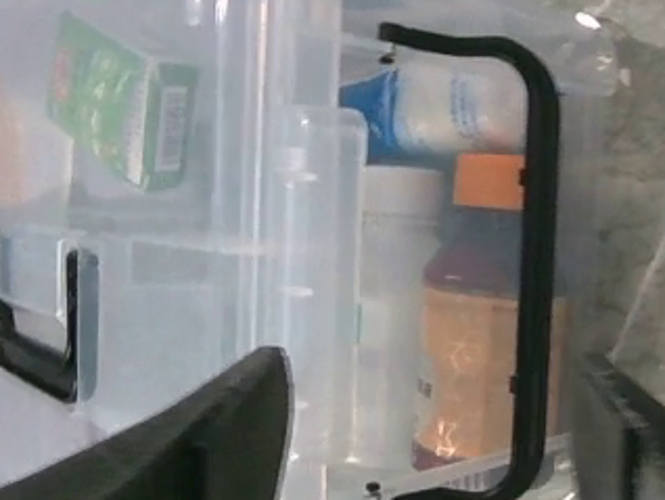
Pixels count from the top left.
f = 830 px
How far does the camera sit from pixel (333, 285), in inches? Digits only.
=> 7
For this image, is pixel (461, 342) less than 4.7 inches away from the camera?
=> no
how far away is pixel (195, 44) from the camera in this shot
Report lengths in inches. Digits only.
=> 7
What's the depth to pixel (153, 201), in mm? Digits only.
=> 193
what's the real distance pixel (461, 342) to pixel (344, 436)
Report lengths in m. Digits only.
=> 0.08
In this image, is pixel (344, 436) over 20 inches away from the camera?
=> no
